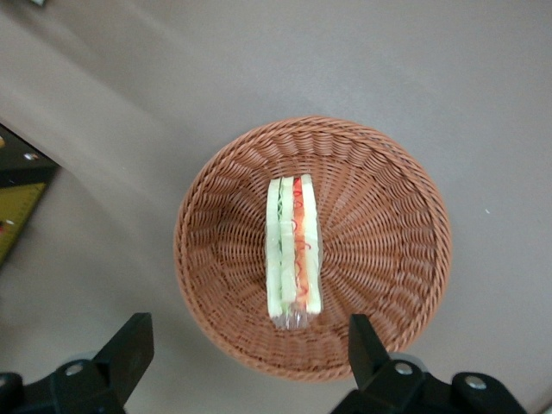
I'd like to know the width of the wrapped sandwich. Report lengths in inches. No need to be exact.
2
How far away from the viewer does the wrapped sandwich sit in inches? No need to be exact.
12
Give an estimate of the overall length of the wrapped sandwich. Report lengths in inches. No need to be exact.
6
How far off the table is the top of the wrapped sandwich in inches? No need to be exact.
5
